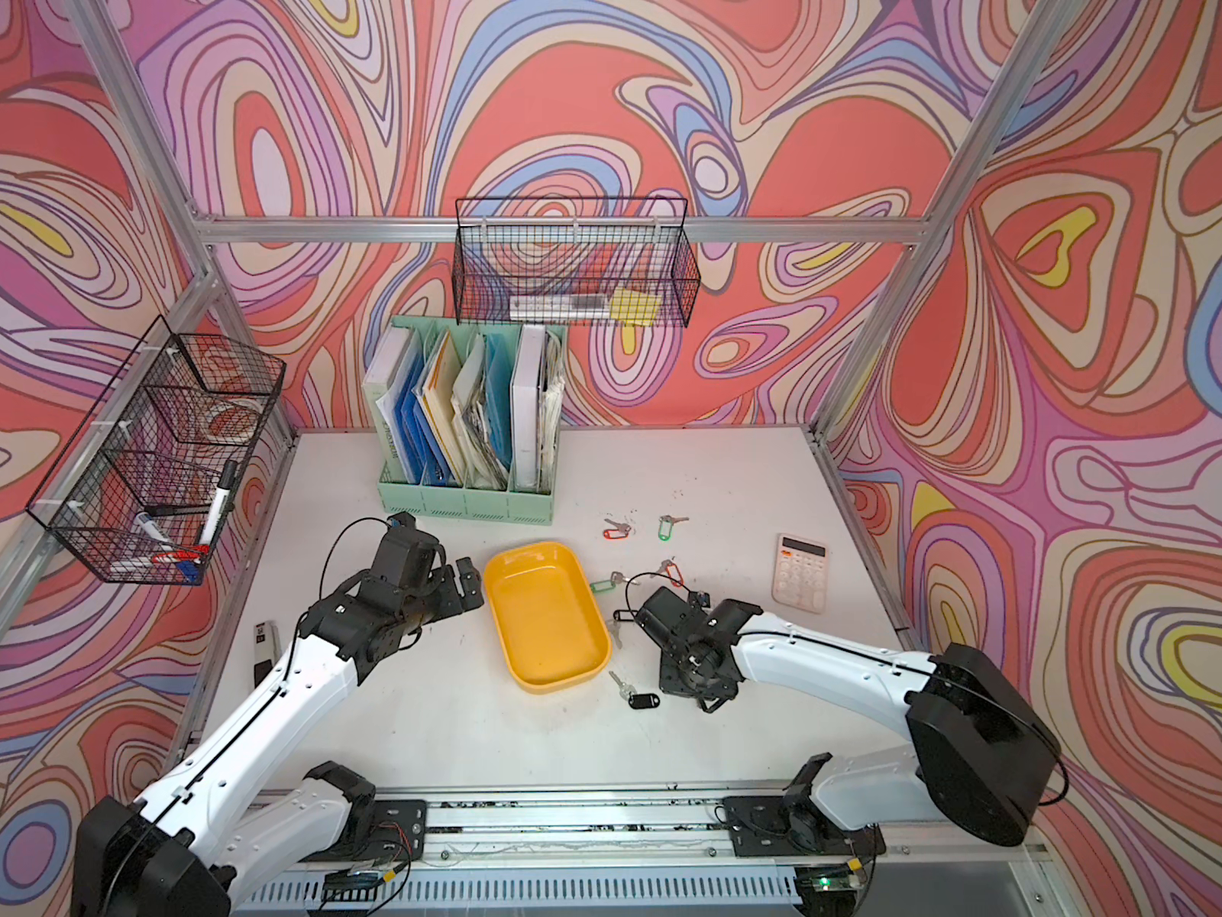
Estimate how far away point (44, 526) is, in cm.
60.7
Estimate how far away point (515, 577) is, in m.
0.993
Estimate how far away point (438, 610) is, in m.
0.711
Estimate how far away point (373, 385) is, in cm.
92.8
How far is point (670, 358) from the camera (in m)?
1.142
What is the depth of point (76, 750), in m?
0.696
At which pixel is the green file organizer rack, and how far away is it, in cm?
(396, 495), 104.7 cm
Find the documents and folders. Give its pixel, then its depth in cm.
(456, 410), 94.6 cm
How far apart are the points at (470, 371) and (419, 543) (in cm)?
45.6
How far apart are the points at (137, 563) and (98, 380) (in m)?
0.251
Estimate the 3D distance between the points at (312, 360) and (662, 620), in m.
0.849
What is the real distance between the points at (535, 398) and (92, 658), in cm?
71.4
